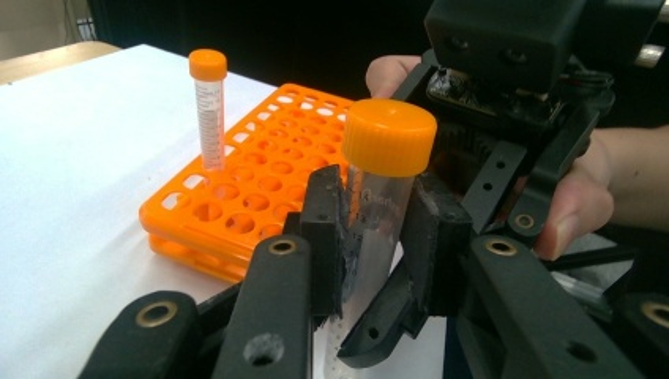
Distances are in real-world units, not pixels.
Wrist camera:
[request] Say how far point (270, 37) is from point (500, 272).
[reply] 1.182 m
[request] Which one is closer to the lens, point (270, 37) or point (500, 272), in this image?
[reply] point (500, 272)
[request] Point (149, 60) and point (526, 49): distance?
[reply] 0.519 m
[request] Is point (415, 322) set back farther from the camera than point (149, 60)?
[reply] no
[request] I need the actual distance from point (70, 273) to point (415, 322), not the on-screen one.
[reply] 0.227 m
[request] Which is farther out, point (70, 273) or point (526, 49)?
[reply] point (70, 273)
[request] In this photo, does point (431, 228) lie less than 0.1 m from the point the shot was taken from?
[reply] yes
